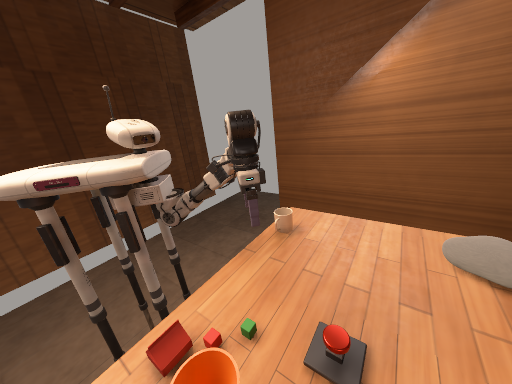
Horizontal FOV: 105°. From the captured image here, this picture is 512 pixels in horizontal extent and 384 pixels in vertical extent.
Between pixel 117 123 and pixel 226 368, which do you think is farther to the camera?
pixel 117 123

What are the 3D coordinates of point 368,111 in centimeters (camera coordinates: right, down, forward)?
(122.2, -87.4, 212.1)

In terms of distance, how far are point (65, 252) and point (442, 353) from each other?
118.6 centimetres

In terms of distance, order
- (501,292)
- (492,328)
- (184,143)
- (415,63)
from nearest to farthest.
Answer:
(492,328)
(501,292)
(415,63)
(184,143)

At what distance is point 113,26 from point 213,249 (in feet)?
10.511

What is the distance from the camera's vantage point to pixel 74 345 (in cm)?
146.5

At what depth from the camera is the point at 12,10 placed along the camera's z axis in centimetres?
192.6

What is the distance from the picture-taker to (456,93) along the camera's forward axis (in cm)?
171.2

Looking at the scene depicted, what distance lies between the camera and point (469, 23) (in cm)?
155.0

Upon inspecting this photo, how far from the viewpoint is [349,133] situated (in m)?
2.299

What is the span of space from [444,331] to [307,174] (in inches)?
94.72

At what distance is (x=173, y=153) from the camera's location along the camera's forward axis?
3.455 metres

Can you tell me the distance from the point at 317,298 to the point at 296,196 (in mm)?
2475

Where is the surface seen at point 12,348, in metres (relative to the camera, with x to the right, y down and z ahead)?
(-1.867, 1.200, 1.497)

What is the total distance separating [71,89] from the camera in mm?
2323

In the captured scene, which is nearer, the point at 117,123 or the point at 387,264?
the point at 387,264

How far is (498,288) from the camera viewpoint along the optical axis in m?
0.548

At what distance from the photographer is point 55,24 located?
7.103 feet

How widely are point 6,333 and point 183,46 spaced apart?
4.184m

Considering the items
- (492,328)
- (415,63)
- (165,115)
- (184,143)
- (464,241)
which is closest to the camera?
(492,328)

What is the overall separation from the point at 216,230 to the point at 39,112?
2.406 metres

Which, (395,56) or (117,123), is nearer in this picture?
(117,123)

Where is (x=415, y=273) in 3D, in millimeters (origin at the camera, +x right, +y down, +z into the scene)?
(513, 262, 629)
